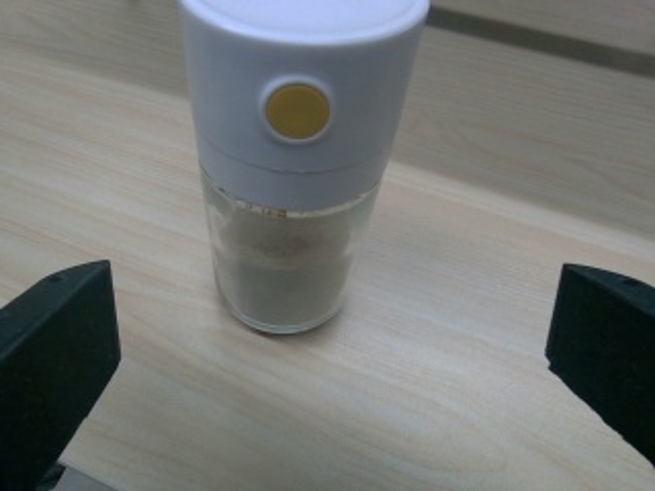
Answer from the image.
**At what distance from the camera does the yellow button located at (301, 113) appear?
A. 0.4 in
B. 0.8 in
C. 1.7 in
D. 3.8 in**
D.

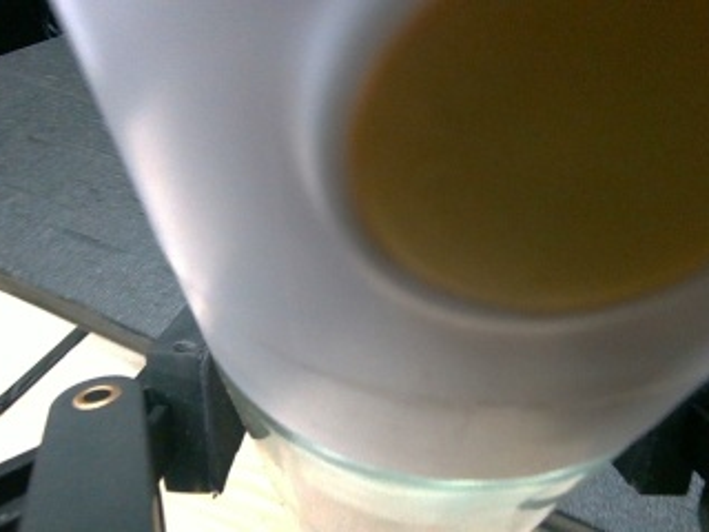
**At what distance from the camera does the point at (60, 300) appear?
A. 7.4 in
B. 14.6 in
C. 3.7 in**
A.

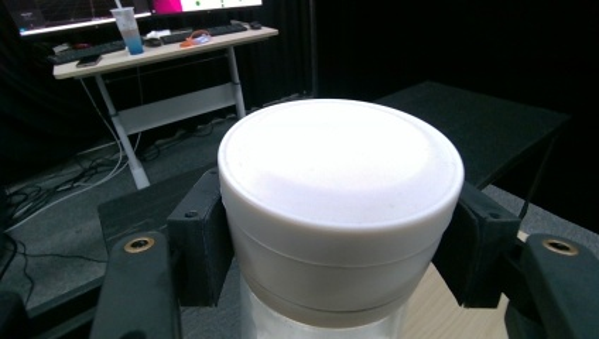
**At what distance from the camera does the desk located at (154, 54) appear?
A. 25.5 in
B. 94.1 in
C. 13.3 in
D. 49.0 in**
D.

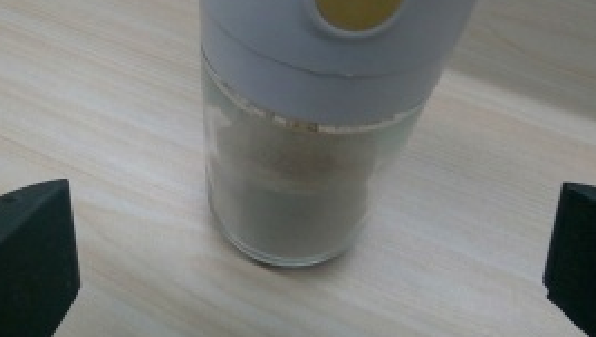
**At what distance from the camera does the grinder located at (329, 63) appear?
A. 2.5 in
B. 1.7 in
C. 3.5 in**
C.

